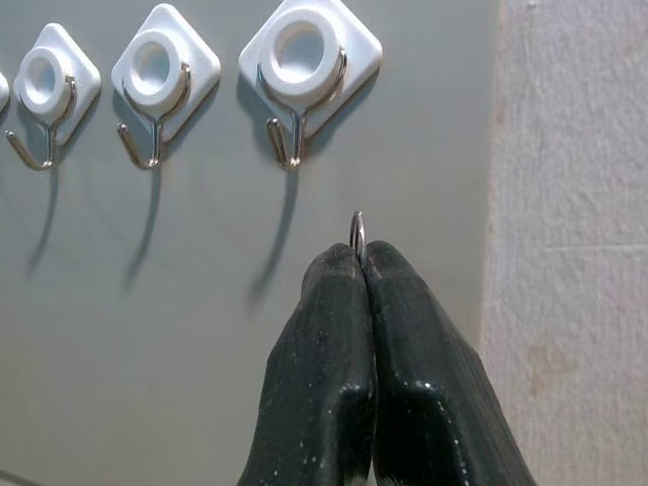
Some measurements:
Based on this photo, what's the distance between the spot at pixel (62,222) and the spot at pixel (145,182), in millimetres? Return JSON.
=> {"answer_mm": 52}
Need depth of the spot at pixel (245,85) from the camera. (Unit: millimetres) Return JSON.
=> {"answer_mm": 149}
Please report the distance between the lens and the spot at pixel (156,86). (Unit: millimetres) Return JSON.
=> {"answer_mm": 162}
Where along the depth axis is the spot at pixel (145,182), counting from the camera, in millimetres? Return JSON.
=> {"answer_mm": 169}
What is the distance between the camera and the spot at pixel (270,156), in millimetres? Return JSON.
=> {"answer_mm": 147}
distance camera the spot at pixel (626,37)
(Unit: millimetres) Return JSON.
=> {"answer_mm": 114}
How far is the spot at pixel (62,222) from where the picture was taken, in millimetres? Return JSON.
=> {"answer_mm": 188}
